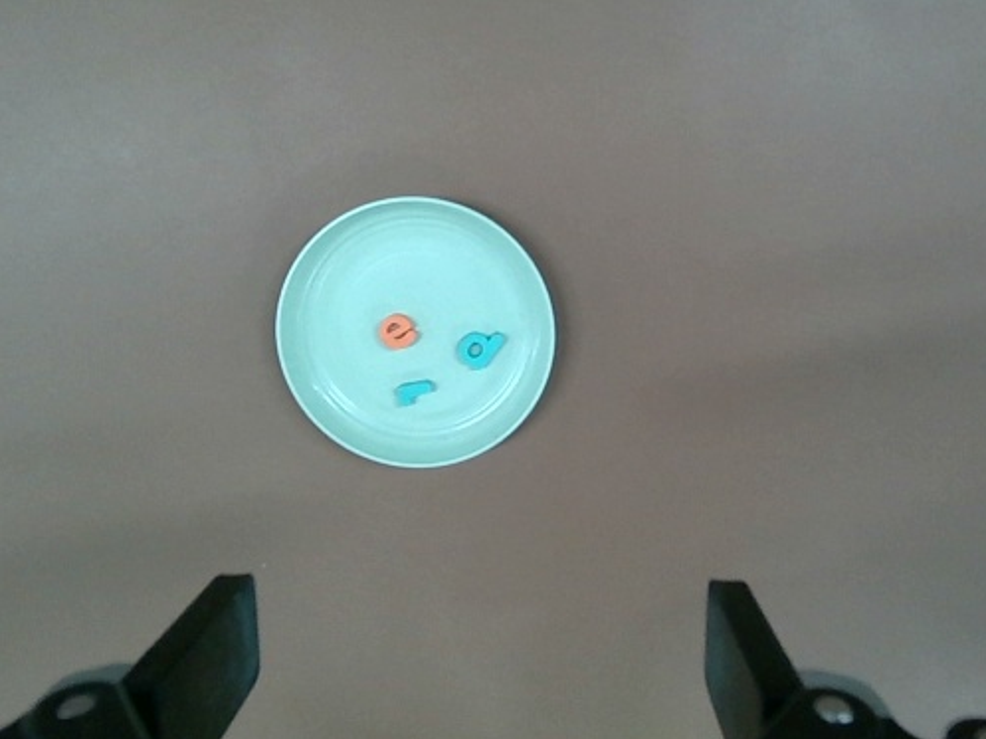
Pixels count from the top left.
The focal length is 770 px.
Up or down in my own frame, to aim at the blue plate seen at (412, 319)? Up
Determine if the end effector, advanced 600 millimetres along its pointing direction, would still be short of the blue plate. No
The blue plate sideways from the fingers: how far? 79 millimetres left
